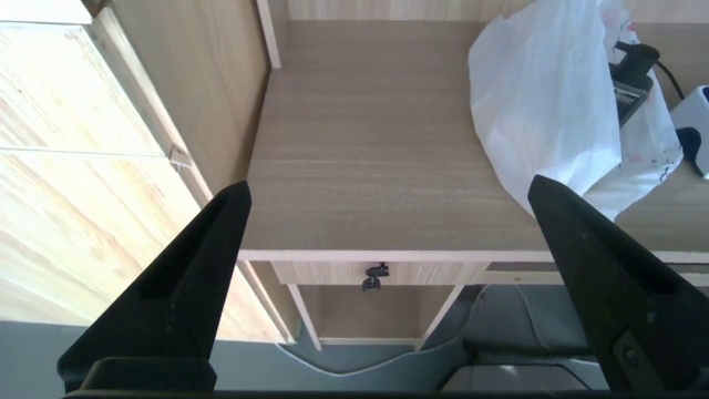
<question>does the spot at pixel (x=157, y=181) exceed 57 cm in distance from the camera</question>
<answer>no</answer>
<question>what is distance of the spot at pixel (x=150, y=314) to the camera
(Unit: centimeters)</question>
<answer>7.7</answer>
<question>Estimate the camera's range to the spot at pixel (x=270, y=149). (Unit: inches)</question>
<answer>19.4</answer>
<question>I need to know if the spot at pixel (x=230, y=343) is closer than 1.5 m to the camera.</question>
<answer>yes</answer>
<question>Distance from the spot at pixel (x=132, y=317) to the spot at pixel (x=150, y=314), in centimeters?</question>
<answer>0.3</answer>
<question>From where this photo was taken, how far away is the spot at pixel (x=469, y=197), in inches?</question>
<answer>17.8</answer>
